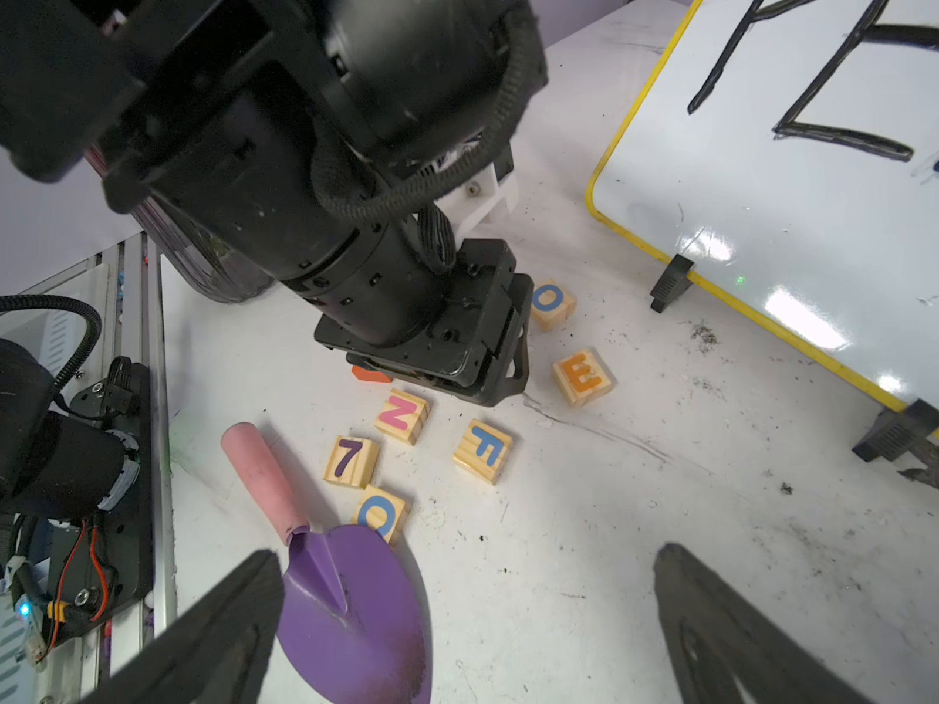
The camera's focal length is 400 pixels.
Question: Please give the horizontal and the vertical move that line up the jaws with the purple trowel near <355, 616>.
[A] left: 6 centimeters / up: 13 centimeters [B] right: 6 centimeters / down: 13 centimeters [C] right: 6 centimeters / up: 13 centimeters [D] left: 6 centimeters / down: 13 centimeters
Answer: D

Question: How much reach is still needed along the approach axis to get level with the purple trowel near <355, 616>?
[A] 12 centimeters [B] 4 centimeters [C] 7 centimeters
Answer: C

